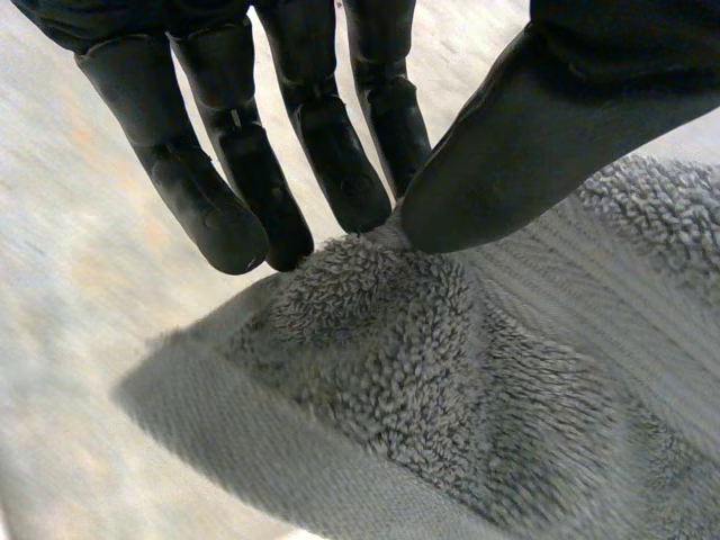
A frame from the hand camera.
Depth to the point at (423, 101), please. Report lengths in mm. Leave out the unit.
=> 656
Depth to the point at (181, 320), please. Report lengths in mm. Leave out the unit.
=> 581
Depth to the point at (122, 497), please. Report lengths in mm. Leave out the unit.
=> 553
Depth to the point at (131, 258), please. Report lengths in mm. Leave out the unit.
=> 579
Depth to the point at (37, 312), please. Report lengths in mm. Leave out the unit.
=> 557
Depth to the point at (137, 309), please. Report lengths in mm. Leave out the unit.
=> 575
